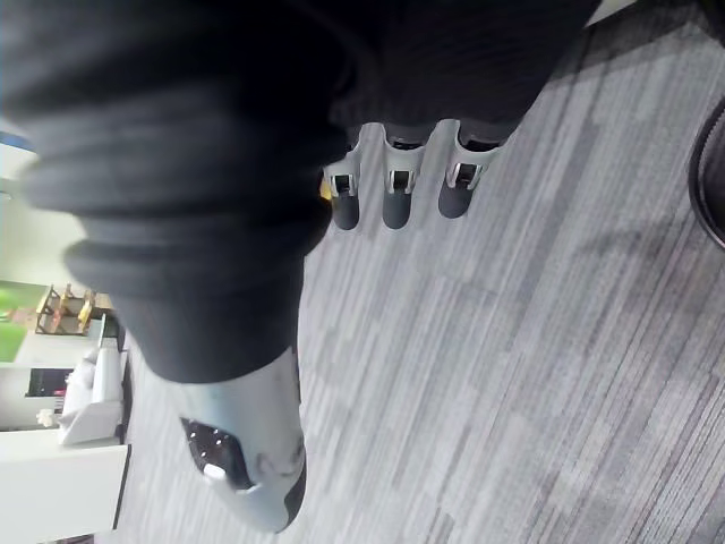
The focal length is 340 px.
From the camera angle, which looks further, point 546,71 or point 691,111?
point 691,111

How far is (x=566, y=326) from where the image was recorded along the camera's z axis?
607 millimetres

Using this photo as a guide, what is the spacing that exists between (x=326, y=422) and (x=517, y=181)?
2.944 feet

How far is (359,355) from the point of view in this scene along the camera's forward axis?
1.051 meters

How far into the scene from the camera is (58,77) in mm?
39

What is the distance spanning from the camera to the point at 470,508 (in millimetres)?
695

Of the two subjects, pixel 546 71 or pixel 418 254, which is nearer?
pixel 546 71

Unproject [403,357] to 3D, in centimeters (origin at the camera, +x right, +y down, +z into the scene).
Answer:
(13.3, 19.9, 90.3)

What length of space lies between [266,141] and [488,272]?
0.764m

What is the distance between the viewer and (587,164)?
62.2cm

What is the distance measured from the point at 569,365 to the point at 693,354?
16.4cm

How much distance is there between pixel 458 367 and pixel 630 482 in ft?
1.100

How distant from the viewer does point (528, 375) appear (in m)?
0.647

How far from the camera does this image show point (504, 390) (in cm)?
67.8

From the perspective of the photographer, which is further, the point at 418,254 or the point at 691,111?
the point at 418,254

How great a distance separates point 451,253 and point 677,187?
0.412 metres

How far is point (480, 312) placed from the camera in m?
0.747

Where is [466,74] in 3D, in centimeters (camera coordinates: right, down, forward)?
(2.2, -4.0, 6.6)

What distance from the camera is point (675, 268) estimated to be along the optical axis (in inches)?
19.74

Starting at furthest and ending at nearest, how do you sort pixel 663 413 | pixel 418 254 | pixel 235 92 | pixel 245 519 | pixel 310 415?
pixel 310 415
pixel 418 254
pixel 663 413
pixel 245 519
pixel 235 92

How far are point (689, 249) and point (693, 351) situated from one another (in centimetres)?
14.5

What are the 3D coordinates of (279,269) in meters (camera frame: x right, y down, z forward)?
(-0.012, -0.002, 0.056)

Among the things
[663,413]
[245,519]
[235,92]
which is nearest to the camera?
[235,92]
